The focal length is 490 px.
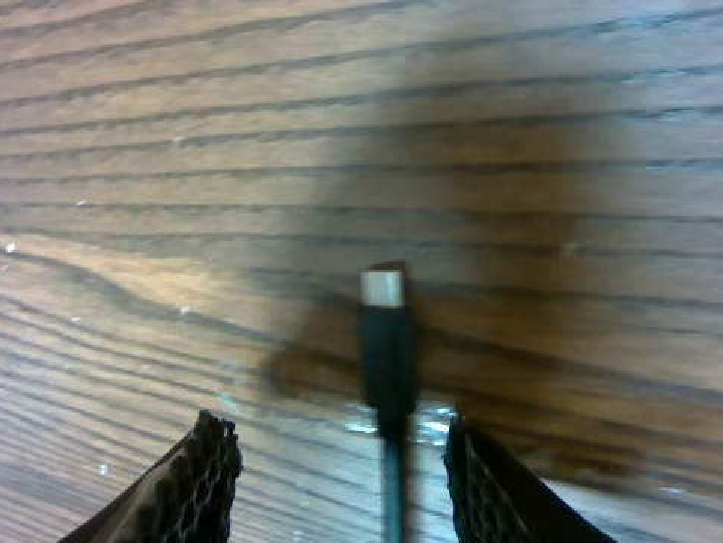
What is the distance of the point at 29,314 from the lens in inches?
5.06

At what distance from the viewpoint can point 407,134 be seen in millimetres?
89

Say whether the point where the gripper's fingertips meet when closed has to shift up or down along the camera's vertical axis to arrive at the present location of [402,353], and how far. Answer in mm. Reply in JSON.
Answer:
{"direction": "up", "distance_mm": 18}

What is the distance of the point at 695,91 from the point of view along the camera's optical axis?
0.075 m

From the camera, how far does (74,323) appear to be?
0.124 metres

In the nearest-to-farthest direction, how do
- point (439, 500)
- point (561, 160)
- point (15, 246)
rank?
point (561, 160)
point (439, 500)
point (15, 246)

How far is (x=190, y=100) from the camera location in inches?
3.96

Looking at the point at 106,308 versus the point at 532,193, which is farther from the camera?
the point at 106,308

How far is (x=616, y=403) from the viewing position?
3.48 inches

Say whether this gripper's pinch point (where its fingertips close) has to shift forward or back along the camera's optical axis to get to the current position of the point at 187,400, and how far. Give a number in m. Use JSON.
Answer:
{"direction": "forward", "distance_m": 0.023}

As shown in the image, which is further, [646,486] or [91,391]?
[91,391]

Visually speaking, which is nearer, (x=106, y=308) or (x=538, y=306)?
(x=538, y=306)

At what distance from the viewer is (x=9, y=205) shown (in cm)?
12.2

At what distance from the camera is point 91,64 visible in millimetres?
106

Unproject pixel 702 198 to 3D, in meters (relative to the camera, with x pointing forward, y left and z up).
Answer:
(0.078, -0.054, 0.012)

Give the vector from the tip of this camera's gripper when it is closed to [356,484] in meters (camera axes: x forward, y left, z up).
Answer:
(0.014, -0.001, -0.013)

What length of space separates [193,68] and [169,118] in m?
0.012

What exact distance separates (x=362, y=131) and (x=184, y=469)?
6.4cm

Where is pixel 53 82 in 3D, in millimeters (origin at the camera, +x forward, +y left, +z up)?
(110, 71, 44)

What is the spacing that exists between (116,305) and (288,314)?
4.7 centimetres

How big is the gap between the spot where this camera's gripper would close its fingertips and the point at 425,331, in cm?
2.7

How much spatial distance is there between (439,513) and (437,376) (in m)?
0.031

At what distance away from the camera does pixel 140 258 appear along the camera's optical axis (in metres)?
0.113

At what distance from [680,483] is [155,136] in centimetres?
12.3

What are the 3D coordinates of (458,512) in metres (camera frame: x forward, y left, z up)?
(0.096, -0.019, -0.047)

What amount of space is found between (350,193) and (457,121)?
0.024m

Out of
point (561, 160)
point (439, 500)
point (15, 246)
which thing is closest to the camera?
point (561, 160)
